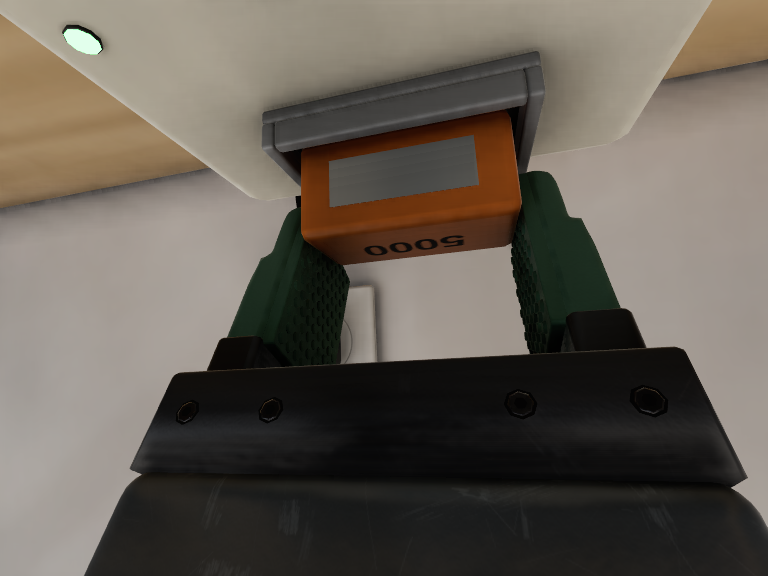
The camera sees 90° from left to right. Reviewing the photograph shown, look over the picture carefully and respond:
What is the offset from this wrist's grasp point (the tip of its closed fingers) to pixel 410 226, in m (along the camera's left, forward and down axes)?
(0.005, -0.029, 0.001)

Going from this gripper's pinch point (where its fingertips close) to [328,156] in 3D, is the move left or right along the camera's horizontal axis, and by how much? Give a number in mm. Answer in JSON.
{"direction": "left", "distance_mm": 28}

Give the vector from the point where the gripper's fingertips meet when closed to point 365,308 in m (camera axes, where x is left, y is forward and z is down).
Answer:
(0.026, 0.158, 0.033)

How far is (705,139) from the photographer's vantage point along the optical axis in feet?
0.86

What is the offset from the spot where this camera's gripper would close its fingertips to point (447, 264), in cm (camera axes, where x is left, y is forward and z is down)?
(-3.6, 15.9, 0.0)

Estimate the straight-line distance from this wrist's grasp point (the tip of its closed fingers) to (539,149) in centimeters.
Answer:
5.3

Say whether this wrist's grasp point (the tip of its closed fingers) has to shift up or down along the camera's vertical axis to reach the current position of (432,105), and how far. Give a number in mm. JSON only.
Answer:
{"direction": "up", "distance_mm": 28}

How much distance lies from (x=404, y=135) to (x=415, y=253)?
36 mm

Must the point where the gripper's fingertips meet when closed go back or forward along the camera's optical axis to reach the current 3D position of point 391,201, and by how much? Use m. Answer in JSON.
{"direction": "back", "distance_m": 0.028}

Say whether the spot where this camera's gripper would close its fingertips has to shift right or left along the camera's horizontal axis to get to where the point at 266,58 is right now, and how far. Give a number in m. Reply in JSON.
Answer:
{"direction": "left", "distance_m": 0.040}

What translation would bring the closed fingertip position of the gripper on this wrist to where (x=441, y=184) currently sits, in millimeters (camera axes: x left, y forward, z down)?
(-3, -31, -9)

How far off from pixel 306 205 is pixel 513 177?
56mm

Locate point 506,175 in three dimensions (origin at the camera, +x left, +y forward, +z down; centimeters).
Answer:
(-3.0, 9.5, -2.8)

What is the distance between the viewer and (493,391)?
0.06 m

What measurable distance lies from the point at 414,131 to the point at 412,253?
3.7cm

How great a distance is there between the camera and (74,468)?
0.33 m

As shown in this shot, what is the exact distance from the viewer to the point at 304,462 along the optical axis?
62 mm

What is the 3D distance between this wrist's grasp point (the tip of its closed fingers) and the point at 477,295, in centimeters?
16.1

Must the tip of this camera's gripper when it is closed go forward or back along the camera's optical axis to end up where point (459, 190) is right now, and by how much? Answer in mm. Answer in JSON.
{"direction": "back", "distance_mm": 32}

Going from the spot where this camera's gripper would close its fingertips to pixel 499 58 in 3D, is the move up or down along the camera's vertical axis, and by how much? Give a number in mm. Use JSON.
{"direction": "up", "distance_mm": 38}
